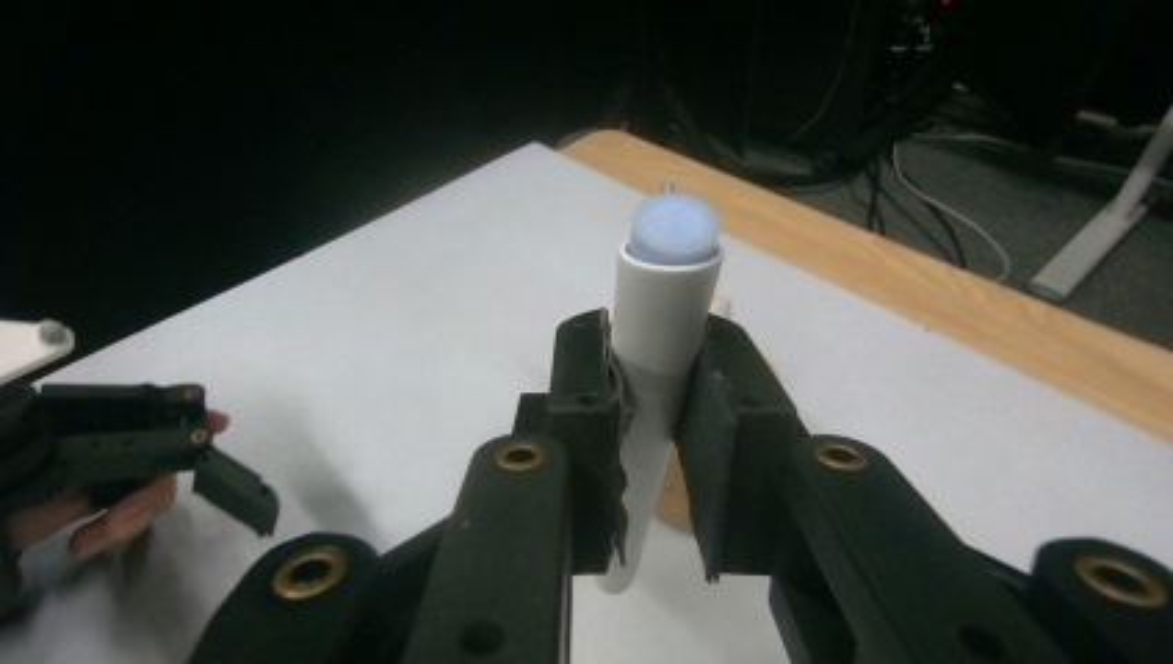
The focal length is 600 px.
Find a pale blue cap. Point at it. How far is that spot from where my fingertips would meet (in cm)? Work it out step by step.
Where the fingertips would meet: at (633, 366), depth ≈ 11.2 cm
Pale blue cap: at (673, 228), depth ≈ 8.0 cm
Forward = object depth - fingertip depth = 8.0 - 11.2 = -3.2 cm
Right of the fingertips ≈ 0.3 cm
Down from the fingertips ≈ -2.0 cm
Distance = √(forward² + right² + down²) = √((-3.2)² + 0.3² + (-2.0)²) = 3.8 cm
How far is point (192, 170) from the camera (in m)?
0.751
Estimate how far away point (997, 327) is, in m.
0.394
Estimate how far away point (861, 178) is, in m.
1.622
